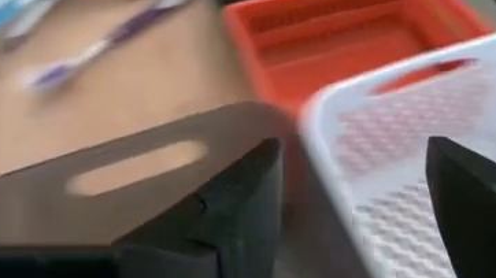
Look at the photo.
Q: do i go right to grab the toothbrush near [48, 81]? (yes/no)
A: No
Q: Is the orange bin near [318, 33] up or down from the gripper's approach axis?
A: Move down.
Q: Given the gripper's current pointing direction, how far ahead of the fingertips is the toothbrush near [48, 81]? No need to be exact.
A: 8 inches along the approach axis.
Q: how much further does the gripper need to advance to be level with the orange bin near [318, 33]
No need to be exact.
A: Looks like 9 inches.
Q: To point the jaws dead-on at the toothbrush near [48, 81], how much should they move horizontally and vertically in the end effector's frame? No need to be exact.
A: Move the gripper 8 inches left and 2 inches down.
